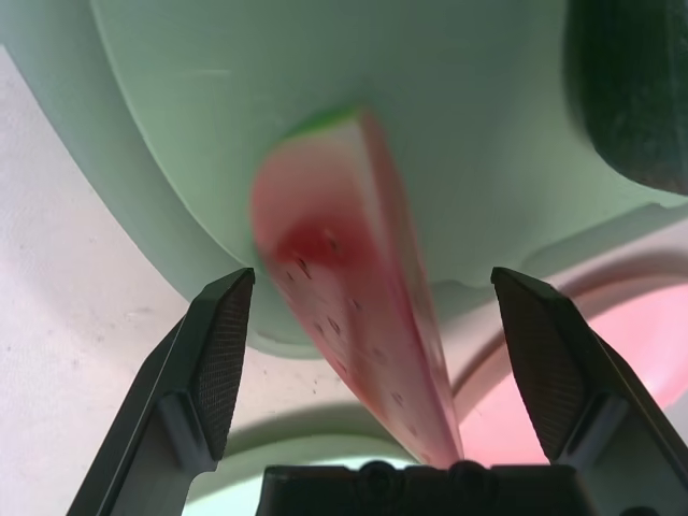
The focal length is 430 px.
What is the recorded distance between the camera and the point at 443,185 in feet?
0.495

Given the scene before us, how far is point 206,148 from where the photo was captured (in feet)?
0.398

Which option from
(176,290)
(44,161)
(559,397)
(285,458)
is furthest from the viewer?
(285,458)

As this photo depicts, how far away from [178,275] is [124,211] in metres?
0.027

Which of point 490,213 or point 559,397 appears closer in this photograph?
point 559,397

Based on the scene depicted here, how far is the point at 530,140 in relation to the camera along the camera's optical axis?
0.495 ft

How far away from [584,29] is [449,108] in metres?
0.048

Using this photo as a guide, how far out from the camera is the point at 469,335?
0.662ft

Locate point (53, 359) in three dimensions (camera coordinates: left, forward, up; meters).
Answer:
(0.098, 0.144, -0.035)

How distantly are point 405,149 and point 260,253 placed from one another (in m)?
0.058

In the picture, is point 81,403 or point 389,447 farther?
point 389,447

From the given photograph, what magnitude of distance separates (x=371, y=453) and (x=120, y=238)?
0.510 ft

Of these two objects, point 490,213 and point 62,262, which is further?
point 490,213

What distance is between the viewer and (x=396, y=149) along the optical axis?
5.45 inches

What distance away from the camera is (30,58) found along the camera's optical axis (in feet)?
0.327

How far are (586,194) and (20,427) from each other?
238 mm

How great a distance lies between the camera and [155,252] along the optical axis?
0.134m

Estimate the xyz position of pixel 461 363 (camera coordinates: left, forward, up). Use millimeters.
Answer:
(-62, 212, -54)

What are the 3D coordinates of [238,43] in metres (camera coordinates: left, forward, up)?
(0.026, 0.109, 0.056)

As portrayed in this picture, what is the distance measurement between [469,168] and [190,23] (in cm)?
9.9

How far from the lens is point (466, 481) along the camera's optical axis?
6.1 centimetres

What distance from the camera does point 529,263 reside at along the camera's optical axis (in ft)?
0.609

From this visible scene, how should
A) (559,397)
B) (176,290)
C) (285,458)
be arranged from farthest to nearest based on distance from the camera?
1. (285,458)
2. (176,290)
3. (559,397)
